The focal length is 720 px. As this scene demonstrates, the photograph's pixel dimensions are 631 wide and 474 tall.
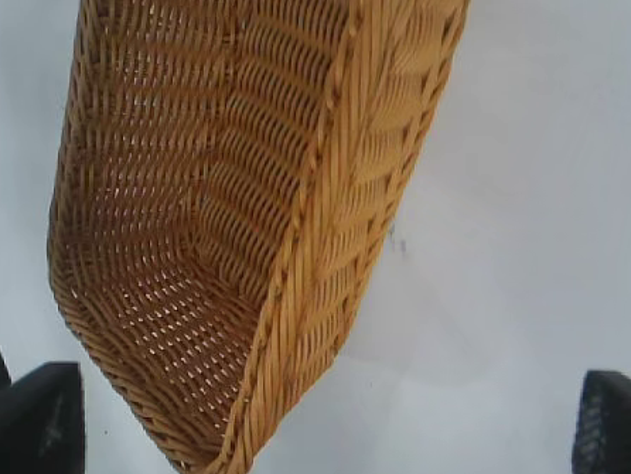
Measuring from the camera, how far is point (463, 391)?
0.306 metres

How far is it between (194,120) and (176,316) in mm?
104

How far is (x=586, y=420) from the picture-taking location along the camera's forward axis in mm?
116

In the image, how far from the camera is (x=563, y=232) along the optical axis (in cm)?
26.8

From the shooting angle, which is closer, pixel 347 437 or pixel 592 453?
pixel 592 453

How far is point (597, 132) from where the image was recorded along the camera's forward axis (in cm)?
25.5

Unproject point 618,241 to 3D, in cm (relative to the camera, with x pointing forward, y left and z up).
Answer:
(25.4, -10.7, -0.1)

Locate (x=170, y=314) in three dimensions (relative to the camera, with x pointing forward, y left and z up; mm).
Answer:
(381, 75, -41)

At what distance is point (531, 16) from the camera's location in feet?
0.872

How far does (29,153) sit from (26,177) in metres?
0.019

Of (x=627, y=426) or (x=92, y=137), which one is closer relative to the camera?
(x=627, y=426)

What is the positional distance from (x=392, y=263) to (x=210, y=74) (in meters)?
0.141

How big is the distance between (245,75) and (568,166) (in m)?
0.178

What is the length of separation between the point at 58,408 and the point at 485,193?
21.3cm

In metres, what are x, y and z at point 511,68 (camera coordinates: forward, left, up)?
(0.275, -0.075, 0.064)

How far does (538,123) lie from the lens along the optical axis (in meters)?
0.270

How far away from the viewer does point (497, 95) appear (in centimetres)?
28.0

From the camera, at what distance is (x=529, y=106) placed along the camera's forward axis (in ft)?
0.890

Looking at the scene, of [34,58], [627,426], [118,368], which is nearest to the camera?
[627,426]

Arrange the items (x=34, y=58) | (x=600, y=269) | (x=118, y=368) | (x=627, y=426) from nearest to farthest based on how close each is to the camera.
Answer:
(x=627, y=426) < (x=600, y=269) < (x=118, y=368) < (x=34, y=58)

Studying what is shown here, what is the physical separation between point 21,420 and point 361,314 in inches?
9.89

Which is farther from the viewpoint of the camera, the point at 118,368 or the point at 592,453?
the point at 118,368

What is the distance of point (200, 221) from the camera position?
411mm
